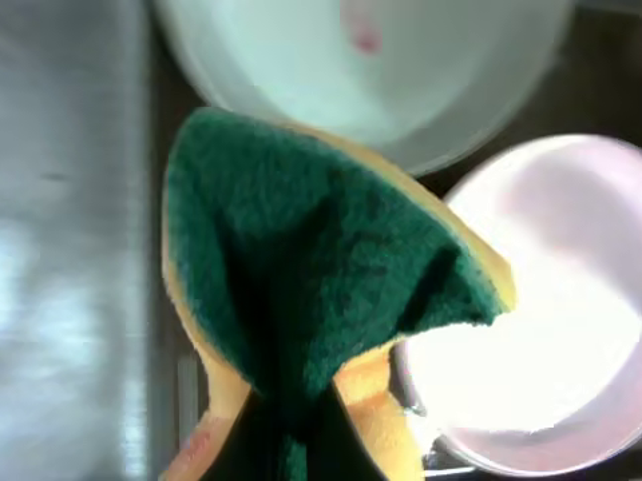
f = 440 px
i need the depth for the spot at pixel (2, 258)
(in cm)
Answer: 18.1 cm
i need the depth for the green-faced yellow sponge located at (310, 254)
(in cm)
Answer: 8.6 cm
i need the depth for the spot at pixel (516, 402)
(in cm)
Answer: 26.6 cm
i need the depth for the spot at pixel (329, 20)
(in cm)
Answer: 20.2 cm
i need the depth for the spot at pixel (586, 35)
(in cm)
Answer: 25.4 cm
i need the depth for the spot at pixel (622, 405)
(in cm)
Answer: 28.3 cm
